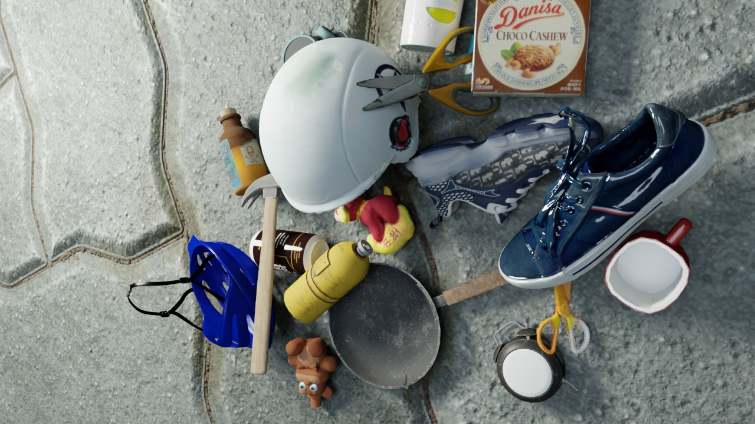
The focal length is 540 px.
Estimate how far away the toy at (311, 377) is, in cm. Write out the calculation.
Opposite edges: (295, 338), (319, 406)
Actual size ≈ 12.6 cm
Apparent size = √((319 − 295)² + (406 − 338)²) = 72 px
Depth = focal length × actual size / apparent size = 540 × 12.6 / 72 = 94.5 cm
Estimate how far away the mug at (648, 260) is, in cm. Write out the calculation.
Opposite edges: (648, 230), (648, 313)
Actual size ≈ 10.0 cm
Apparent size = 313 − 230 = 83 px
Depth = focal length × actual size / apparent size = 540 × 10.0 / 83 = 65.1 cm
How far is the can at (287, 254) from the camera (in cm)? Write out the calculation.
Opposite edges: (251, 239), (328, 249)
Actual size ≈ 13.5 cm
Apparent size = √((328 − 251)² + (249 − 239)²) = 78 px
Depth = focal length × actual size / apparent size = 540 × 13.5 / 78 = 93.5 cm
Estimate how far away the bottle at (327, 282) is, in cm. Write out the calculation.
Opposite edges: (289, 312), (369, 244)
Actual size ≈ 16.6 cm
Apparent size = √((369 − 289)² + (312 − 244)²) = 105 px
Depth = focal length × actual size / apparent size = 540 × 16.6 / 105 = 85.4 cm
